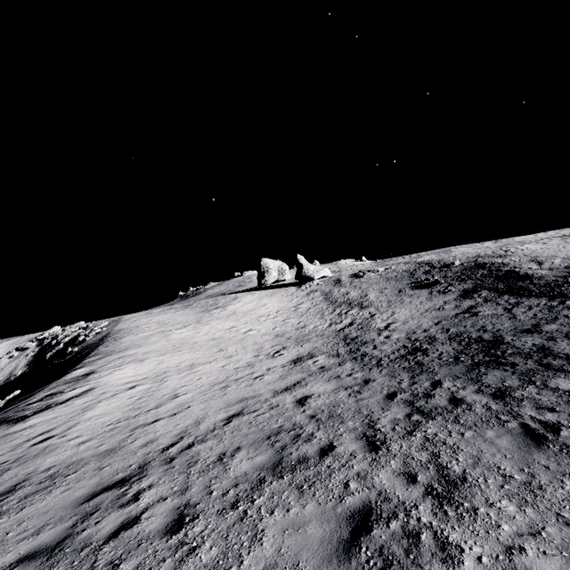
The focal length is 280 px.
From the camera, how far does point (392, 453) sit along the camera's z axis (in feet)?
19.4

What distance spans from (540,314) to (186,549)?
806 inches

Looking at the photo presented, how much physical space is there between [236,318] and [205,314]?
6352mm

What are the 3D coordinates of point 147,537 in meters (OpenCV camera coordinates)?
(-2.28, 4.18, 4.72)

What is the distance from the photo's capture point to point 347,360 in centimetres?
1638

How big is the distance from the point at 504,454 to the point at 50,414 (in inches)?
689

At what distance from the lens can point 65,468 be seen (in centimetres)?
808

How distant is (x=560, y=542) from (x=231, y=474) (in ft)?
17.7

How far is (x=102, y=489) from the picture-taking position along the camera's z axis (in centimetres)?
658

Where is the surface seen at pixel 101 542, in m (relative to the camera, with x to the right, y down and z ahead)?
(-3.08, 4.34, 4.79)

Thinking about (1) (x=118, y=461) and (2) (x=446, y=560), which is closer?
(2) (x=446, y=560)

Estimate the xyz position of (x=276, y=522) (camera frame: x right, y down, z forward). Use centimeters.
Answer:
(-13, 377, 452)

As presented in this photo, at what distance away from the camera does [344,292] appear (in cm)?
4319

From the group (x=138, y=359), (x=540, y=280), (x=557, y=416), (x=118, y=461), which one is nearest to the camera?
(x=557, y=416)

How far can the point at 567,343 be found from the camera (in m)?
11.1

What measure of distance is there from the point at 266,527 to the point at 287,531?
1.19 ft

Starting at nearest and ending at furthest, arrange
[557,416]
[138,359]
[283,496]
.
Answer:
[283,496] < [557,416] < [138,359]

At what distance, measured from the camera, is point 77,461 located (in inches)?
330

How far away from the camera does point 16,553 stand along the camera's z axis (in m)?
4.91

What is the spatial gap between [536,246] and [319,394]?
43.2 meters

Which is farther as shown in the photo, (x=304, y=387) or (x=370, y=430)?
(x=304, y=387)

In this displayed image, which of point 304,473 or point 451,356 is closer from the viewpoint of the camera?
point 304,473

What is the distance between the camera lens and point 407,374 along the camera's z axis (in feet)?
38.0
